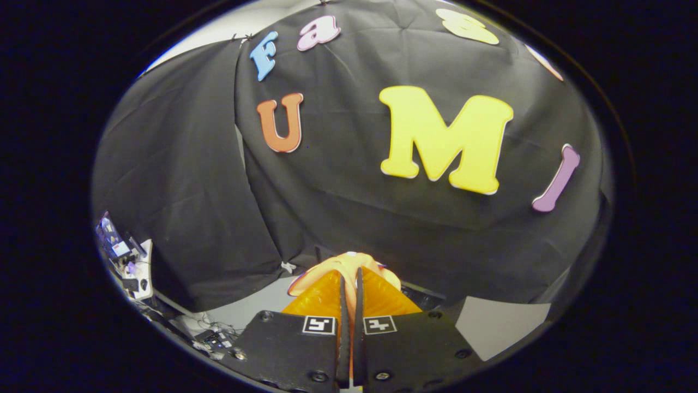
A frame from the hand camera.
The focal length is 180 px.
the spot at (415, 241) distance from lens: 652 millimetres
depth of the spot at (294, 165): 790 millimetres
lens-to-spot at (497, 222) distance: 431 millimetres
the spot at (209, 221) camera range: 801 millimetres
